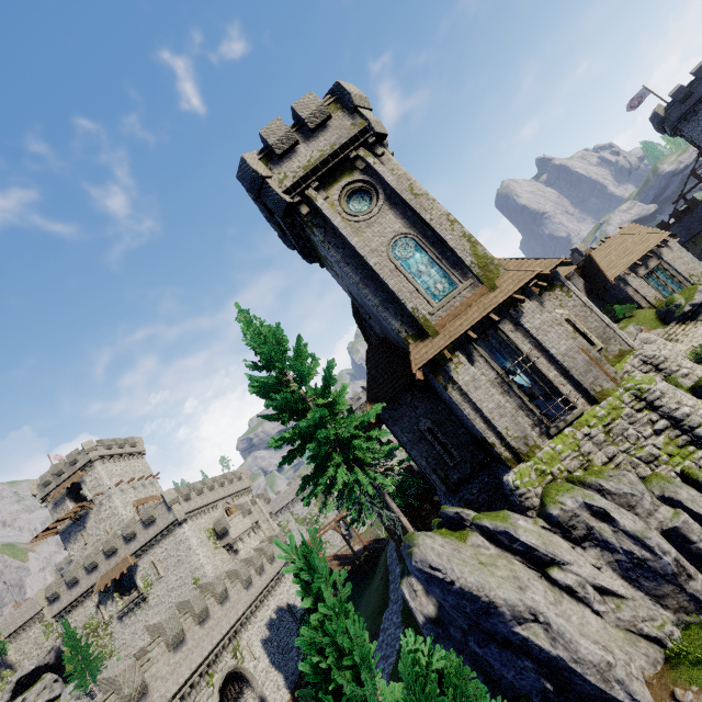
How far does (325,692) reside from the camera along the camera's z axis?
179 inches

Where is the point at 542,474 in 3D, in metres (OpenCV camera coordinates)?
(7.52, 4.84, 13.78)

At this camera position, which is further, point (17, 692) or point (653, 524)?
point (17, 692)

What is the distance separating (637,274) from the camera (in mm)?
32312

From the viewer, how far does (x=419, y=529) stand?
2444 cm

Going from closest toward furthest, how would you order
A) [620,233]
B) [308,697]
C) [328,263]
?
[328,263]
[308,697]
[620,233]

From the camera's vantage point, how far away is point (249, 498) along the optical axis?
5988cm

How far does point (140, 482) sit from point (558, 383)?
63.4 metres

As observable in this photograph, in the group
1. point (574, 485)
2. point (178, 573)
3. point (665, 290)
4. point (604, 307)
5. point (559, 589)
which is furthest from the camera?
point (178, 573)

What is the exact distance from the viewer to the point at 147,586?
1665 inches

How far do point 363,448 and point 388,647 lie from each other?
73.1 ft

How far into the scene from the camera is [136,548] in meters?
43.0

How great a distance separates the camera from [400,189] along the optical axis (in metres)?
17.2

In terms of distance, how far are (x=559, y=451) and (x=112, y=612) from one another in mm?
54206

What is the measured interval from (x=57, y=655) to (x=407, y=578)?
58603 millimetres

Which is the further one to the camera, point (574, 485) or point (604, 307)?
point (604, 307)

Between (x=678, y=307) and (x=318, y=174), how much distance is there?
29069 mm

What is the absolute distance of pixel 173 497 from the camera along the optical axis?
143 ft

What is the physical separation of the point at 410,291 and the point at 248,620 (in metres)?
32.0

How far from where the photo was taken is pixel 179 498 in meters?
44.7

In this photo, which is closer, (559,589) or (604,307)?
(559,589)

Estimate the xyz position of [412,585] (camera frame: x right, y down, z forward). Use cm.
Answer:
(333, 1257, 1884)

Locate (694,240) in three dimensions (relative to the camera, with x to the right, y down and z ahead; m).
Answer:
(48.04, -15.40, 49.03)
